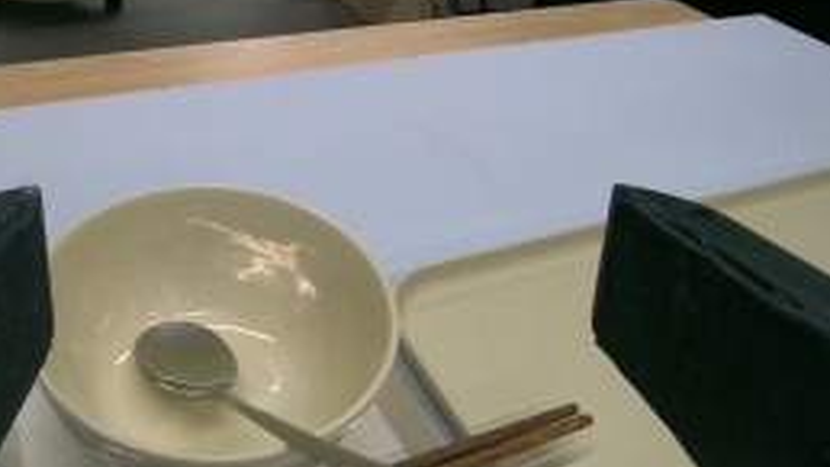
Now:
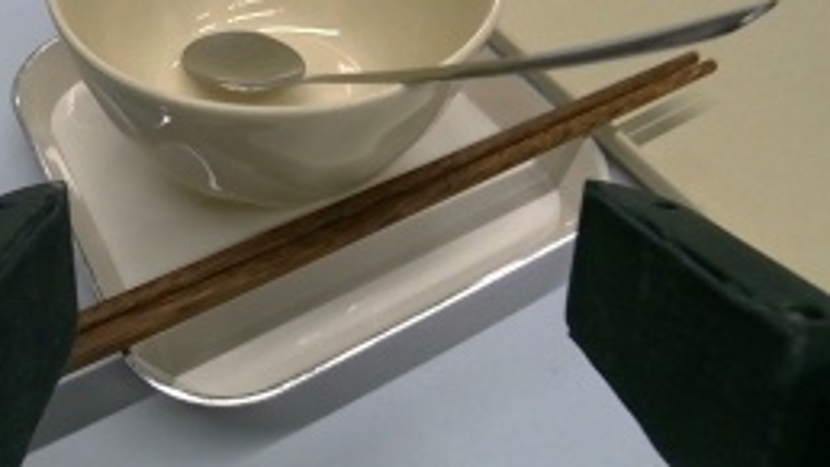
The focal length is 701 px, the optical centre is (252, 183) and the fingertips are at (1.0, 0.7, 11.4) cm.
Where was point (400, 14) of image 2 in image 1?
[322, 338]
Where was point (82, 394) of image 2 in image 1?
out of view
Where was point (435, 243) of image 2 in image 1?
out of view
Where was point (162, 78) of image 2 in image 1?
[115, 364]
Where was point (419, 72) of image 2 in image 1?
[299, 438]
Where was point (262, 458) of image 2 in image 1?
out of view
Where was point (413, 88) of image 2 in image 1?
[294, 450]
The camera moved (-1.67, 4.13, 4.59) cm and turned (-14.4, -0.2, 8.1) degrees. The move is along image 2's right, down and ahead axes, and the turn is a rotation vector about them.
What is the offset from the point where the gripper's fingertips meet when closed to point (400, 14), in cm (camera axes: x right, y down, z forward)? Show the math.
In image 1: (322, 338)
Lens distortion: small
Without the rotation = (322, 338) rotated by (14.4, 0.2, -8.1) degrees = (331, 149)
Parallax in y = 149 − 14 = 135 px
Pixels from centre = 149 − 183 = -34 px
Depth = (focal length × move down − pixels from centre × move ahead) ÷ parallax = (701 × 4.13 − (-34) × 4.59) ÷ 135 = (2895.13 − (-156.06)) ÷ 135 = 3051.19 ÷ 135 = 22.6 cm
Right of the camera = (x − centre x) × depth ÷ focal length = (400 − 252) × 22.6 ÷ 701 = 4.8 cm
Down from the camera = (y − centre y) × depth ÷ focal length = (14 − 183) × 22.6 ÷ 701 = -5.4 cm
From the fingertips = (right, down, depth) − fingertips = (4.8, -5.4, 22.6) − (1.0, 0.7, 11.4) = (3.8, -6.1, 11.2) cm
Between the fingers? no
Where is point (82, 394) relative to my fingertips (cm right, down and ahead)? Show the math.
In image 1: out of view, so can't triangulate
Depth ≈ 18.1 cm
Right of the camera = (x − centre x) × depth ÷ focal length = (82 − 252) × 18.1 ÷ 701 = -4.4 cm
Down from the camera = (y − centre y) × depth ÷ focal length = (394 − 183) × 18.1 ÷ 701 = 5.4 cm
From the fingertips = (right, down, depth) − fingertips = (-4.4, 5.4, 18.1) − (1.0, 0.7, 11.4) = (-5.4, 4.7, 6.7) cm
Between the fingers? no
